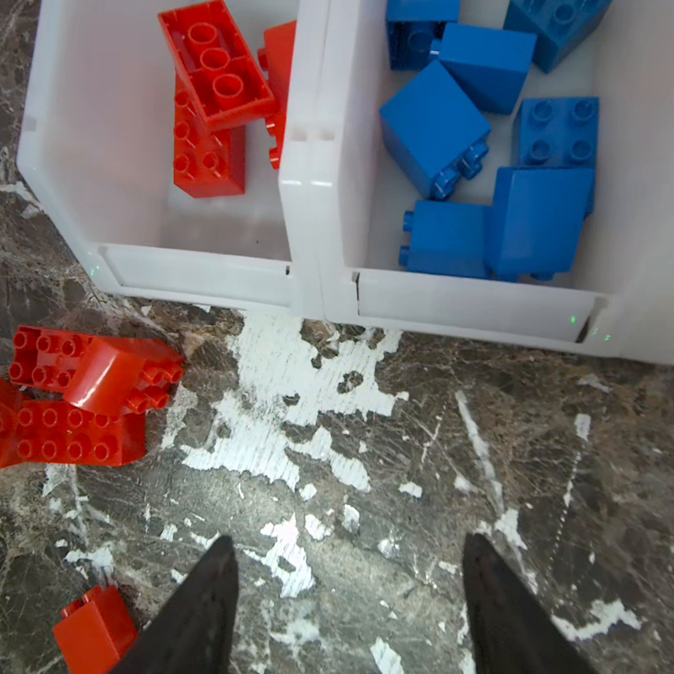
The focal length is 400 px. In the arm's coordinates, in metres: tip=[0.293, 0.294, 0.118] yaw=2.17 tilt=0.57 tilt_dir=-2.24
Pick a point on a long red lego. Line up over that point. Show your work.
Long red lego: at (214, 62)
Going straight down, the gripper lands at: (386, 455)
Offset right in the image ≈ -0.075 m
Offset up in the image ≈ 0.170 m
Image right, in the arm's axes = (cos(yaw), sin(yaw)) = (cos(2.17), sin(2.17)) = (-0.564, 0.826)
Image up, in the arm's axes = (-sin(yaw), cos(yaw)) = (-0.826, -0.564)
Move = offset right × image right + offset up × image up = -0.075 × (-0.564, 0.826) + 0.170 × (-0.826, -0.564) = (-0.098, -0.158) m
Goal = tip + move = (0.293, 0.294) + (-0.098, -0.158) = (0.195, 0.136) m
Distance to move = √((-0.098)² + (-0.158)²) = 0.186 m
Lined up already (within 0.02 m)? 0.186 ≥ 0.02, so no
